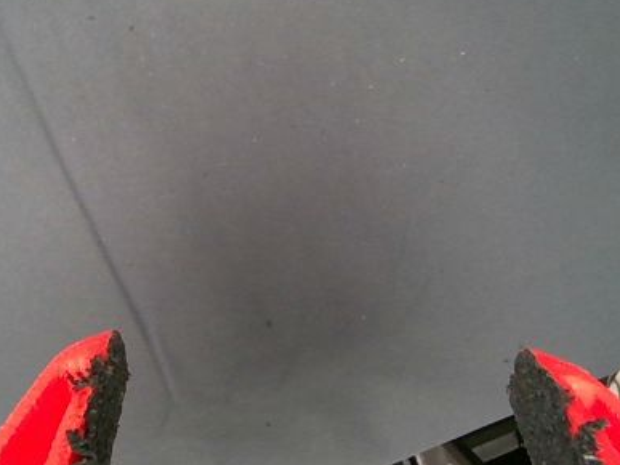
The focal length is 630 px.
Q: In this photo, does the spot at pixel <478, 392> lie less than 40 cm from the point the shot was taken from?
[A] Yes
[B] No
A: A
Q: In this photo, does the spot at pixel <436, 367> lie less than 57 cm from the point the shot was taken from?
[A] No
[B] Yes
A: B
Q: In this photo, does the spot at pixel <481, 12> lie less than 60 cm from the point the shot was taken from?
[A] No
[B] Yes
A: B
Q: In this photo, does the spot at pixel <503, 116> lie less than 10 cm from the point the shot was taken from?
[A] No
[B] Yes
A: A
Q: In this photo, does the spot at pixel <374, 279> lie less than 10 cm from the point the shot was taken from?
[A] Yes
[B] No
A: B
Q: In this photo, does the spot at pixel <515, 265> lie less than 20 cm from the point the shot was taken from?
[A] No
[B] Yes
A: A
